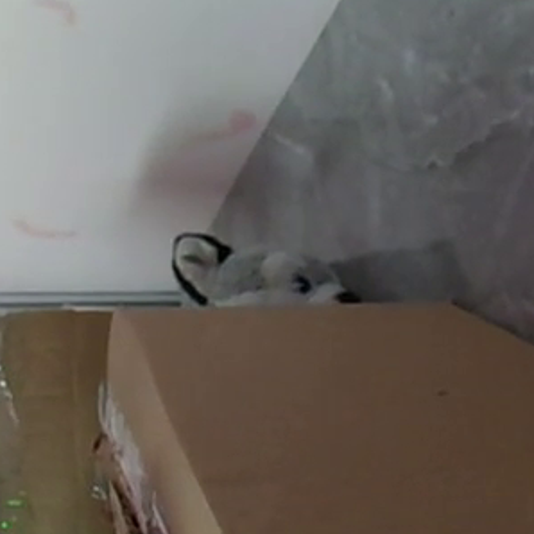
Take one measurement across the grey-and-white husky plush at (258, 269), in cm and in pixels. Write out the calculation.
True span ≈ 10.0 cm
Opposite edges: (172, 269), (332, 269)
Span in the image = 332 − 172 = 160 px
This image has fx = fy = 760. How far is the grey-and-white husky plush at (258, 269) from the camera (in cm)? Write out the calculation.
Depth = focal length × true span ÷ span in the image = 760 × 10.0 ÷ 160 = 47.5 cm
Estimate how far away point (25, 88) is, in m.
0.544
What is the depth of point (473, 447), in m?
0.201
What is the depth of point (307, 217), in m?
0.555
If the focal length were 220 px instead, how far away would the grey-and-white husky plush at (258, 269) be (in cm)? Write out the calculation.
Depth = focal length × true span ÷ span in the image = 220 × 10.0 ÷ 160 = 13.8 cm
